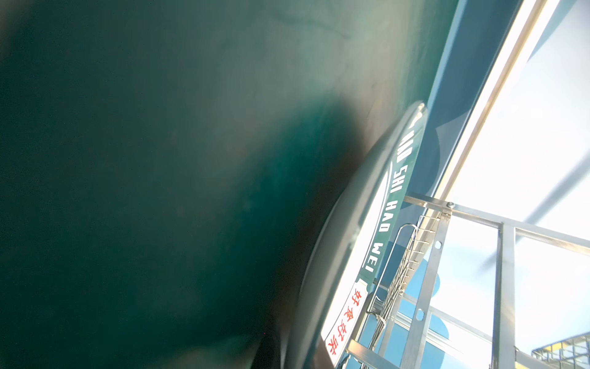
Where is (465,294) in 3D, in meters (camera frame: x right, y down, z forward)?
(0.513, 0.264, 0.607)

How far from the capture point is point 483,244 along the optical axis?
0.468m

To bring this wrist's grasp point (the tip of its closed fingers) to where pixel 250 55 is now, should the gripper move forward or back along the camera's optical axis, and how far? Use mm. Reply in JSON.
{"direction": "back", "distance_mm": 52}

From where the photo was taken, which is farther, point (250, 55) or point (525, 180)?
point (525, 180)

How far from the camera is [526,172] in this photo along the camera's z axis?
0.340m

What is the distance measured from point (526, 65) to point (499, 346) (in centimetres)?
32.2

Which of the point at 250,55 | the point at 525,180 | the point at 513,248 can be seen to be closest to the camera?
the point at 250,55

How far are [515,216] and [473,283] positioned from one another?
26.2cm

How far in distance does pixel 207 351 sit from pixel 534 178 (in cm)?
51.2

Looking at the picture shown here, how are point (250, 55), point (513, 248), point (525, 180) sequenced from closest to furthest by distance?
1. point (250, 55)
2. point (513, 248)
3. point (525, 180)

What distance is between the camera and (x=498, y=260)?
0.249 metres

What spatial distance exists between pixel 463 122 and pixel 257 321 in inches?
15.65

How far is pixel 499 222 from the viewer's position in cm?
26.6

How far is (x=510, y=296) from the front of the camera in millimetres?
218

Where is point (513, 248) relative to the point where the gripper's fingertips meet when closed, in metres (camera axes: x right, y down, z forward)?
(0.268, 0.006, 0.154)

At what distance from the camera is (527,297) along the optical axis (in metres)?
0.492

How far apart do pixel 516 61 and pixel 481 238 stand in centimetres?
34.9

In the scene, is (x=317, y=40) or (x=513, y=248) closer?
(x=317, y=40)

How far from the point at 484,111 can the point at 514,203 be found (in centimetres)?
20.5

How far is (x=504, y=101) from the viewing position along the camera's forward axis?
0.304 meters

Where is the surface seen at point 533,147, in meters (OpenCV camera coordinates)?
(0.372, -0.073, 0.317)

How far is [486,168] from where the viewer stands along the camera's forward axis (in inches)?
14.49

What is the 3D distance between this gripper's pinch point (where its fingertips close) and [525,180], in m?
0.474

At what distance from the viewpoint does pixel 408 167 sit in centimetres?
13.5

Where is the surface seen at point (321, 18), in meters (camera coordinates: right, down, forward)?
(0.008, -0.043, 0.052)

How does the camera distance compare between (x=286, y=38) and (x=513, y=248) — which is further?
(x=513, y=248)
